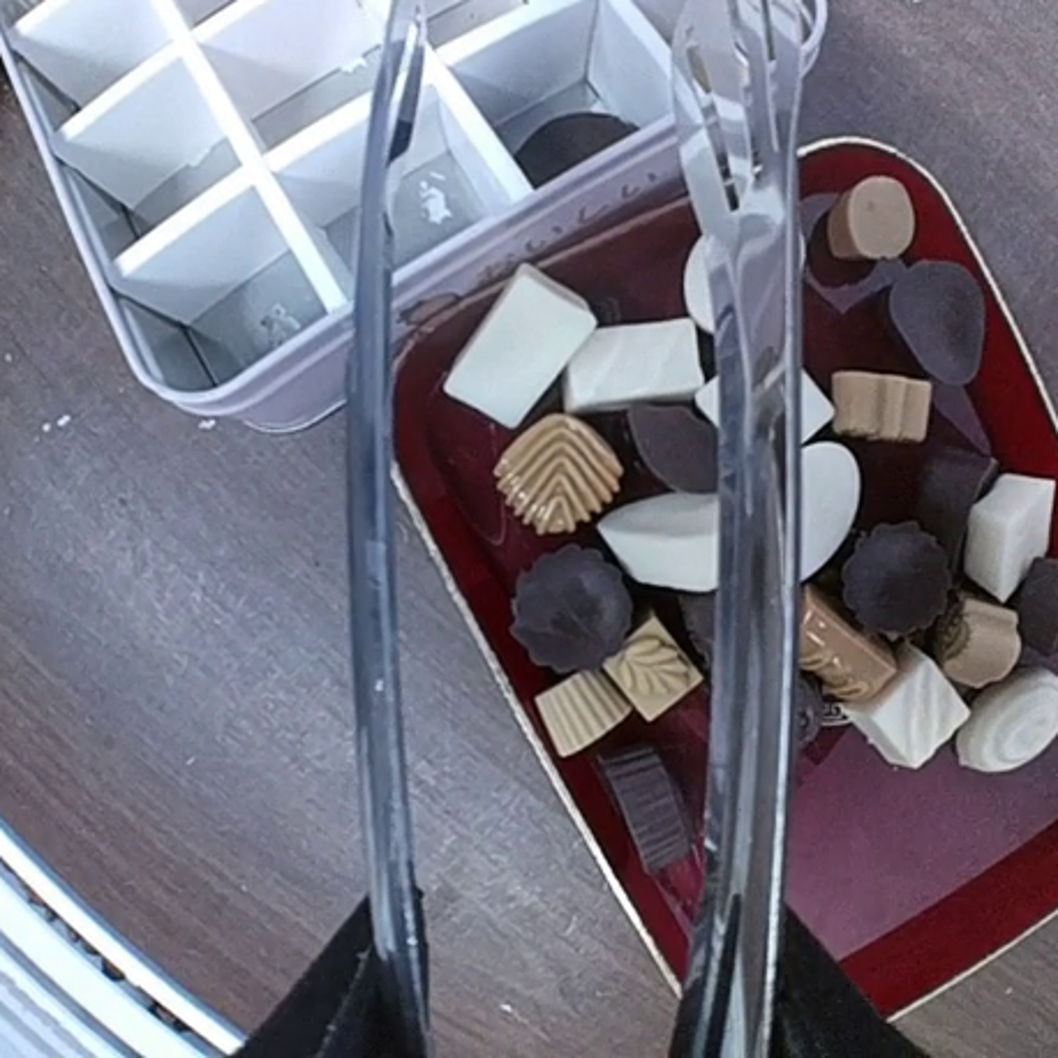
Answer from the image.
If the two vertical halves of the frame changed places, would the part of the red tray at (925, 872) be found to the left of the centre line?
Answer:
Yes.
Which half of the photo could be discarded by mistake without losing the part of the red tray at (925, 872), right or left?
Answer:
Left.
